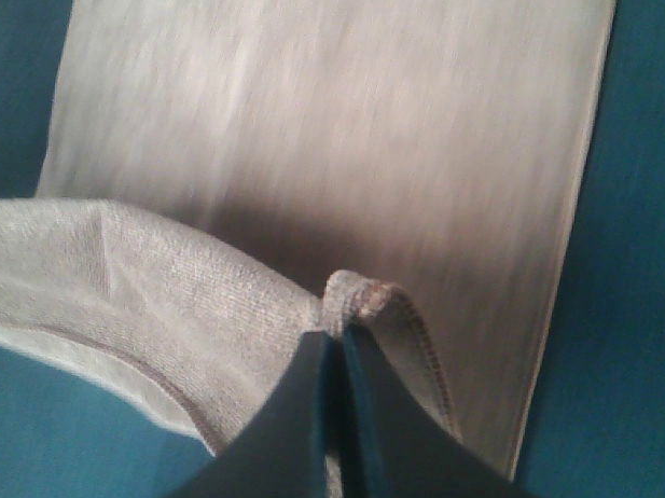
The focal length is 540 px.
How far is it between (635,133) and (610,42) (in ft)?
0.122

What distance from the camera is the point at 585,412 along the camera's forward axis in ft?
0.694

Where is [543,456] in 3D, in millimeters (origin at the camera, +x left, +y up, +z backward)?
(-83, -81, -218)

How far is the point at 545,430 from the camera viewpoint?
0.217 m

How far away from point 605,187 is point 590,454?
10.2cm

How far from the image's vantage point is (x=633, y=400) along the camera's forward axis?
20.5 cm

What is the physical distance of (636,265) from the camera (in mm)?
205

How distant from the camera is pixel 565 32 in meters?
0.215

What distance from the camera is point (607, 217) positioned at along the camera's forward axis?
20.9 cm

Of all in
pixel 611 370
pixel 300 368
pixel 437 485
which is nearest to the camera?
pixel 437 485

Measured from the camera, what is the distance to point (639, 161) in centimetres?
20.6

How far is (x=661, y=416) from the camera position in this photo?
20.1 centimetres

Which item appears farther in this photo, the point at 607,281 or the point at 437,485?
the point at 607,281

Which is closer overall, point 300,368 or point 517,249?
point 300,368

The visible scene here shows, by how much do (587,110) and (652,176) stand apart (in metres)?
0.034

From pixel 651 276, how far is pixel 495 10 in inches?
4.87

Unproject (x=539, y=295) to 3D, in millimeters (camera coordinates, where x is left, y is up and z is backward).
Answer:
(-82, -18, -215)

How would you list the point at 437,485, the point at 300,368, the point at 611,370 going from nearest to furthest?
the point at 437,485
the point at 300,368
the point at 611,370

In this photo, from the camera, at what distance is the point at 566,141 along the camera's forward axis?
0.701 ft

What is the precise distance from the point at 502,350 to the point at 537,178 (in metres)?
0.071

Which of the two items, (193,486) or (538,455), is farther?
(538,455)

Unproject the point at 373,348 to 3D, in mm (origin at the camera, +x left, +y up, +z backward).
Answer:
(-8, -19, -106)

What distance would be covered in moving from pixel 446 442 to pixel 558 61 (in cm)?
18.8
